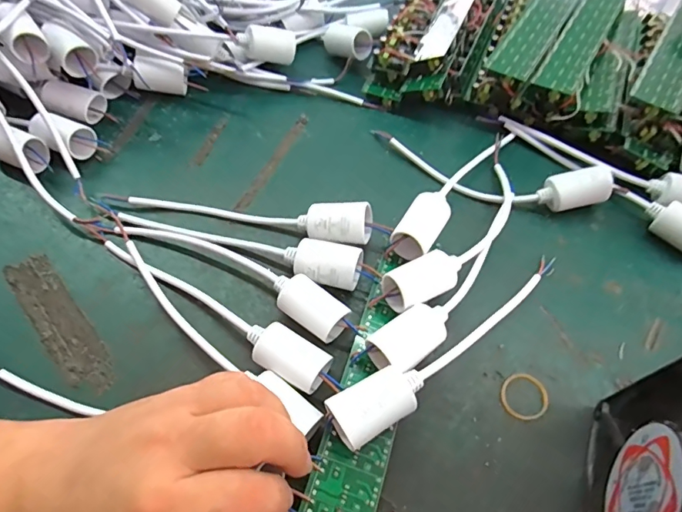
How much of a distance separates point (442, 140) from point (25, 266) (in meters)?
0.350

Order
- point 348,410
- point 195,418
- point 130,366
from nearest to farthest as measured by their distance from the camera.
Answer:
point 195,418, point 348,410, point 130,366

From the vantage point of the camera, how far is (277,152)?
15.71 inches

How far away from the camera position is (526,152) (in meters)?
0.408

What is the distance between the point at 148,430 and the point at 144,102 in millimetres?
324

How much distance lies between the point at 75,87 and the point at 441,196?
0.324 meters

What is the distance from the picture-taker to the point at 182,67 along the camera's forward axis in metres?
0.412

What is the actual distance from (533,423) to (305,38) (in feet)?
1.346

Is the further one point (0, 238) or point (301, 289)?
point (0, 238)

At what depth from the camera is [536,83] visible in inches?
15.25

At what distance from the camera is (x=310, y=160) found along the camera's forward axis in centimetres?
39.9

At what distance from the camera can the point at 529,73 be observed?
392 mm

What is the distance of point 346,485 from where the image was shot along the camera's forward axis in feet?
0.818

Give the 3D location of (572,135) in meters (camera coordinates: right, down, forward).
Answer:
(0.206, -0.107, 0.412)

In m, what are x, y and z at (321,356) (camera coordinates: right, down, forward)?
(-0.012, 0.061, 0.278)

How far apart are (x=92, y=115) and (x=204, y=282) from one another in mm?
205

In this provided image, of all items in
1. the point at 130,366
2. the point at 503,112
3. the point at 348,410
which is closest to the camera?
the point at 348,410

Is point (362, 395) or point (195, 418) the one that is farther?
point (362, 395)

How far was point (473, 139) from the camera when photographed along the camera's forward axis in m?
0.422

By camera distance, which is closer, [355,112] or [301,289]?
[301,289]

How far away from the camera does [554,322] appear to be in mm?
327

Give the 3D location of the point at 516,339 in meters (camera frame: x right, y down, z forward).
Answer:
(0.119, 0.057, 0.316)

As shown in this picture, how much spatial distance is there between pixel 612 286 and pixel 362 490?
23.5cm
